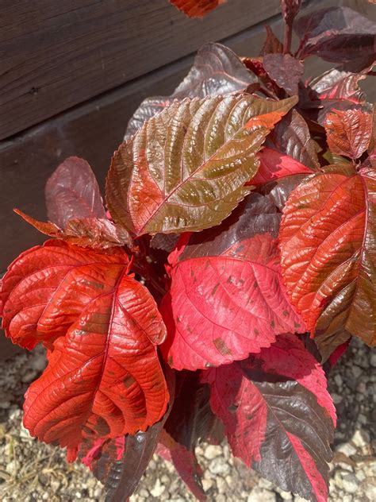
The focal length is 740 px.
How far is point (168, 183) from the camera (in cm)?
51.2
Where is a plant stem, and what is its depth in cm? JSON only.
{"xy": [288, 37], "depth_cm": 58.1}
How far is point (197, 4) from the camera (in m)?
0.55
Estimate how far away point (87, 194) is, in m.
0.60
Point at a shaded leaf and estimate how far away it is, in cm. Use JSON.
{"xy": [189, 163], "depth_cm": 51.0}
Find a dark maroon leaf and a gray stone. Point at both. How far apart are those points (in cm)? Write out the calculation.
Dark maroon leaf: at (200, 82), depth ≈ 61.8 cm
Gray stone: at (261, 496), depth ≈ 72.2 cm
Offset across the image ≈ 38.2 cm
Depth offset = 72.2 - 61.8 = 10.4 cm
Straight-line distance = sqrt(offset across the image^2 + depth offset^2) = sqrt(38.2^2 + 10.4^2) = 39.6 cm
